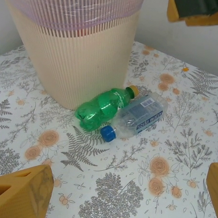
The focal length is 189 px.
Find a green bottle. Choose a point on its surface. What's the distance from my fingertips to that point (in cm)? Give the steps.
Where the fingertips would meet: pixel (129, 173), depth ≈ 9.3 cm
Green bottle: pixel (102, 108), depth ≈ 40.0 cm
Forward = object depth - fingertip depth = 40.0 - 9.3 = 30.7 cm
Right of the fingertips ≈ -5.3 cm
Down from the fingertips ≈ -2.4 cm
Straight-line distance = √(forward² + right² + down²) = √(30.7² + (-5.3)² + (-2.4)²) = 31.2 cm
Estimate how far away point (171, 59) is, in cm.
64.2
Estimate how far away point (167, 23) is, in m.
0.734
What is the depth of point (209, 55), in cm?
72.1
